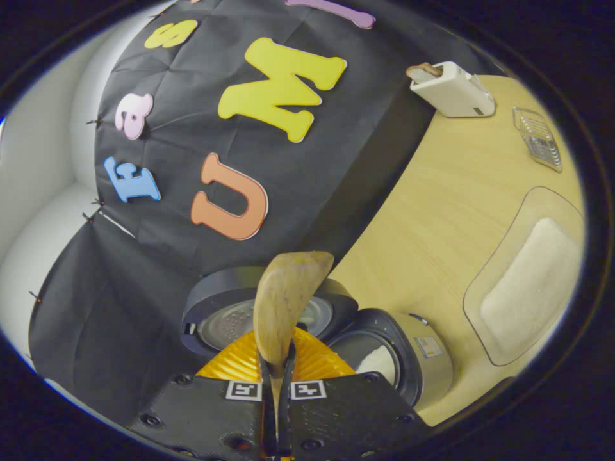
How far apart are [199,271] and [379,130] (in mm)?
983

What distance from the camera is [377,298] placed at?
513mm

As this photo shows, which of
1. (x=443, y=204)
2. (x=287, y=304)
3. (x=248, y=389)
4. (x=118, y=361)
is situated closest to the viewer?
(x=248, y=389)

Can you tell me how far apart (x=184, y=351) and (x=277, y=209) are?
808 millimetres

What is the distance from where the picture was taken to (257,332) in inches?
3.59

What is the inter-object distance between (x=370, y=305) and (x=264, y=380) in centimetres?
51.5

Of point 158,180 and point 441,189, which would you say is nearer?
point 441,189

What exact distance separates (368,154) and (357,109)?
16.3 cm

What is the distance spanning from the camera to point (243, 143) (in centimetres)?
59.7

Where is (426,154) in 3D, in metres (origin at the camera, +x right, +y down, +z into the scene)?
(0.387, -0.276, 0.554)

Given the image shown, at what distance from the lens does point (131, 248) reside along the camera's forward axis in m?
0.761

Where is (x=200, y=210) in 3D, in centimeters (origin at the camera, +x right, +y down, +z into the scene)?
(-40.7, -9.5, 73.6)

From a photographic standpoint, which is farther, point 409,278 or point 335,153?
point 335,153

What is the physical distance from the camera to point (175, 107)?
494 millimetres

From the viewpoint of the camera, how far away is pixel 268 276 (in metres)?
0.095

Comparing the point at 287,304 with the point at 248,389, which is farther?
the point at 287,304

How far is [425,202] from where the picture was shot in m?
0.508

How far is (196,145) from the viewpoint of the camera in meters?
0.596

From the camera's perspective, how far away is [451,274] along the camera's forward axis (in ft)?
1.126

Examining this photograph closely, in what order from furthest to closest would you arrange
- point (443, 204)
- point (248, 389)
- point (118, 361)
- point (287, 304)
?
1. point (118, 361)
2. point (443, 204)
3. point (287, 304)
4. point (248, 389)

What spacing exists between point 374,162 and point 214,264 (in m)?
0.794

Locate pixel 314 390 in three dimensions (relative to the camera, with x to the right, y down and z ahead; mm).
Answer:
(6, 69, 59)

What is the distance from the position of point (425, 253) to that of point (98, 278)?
1.177m
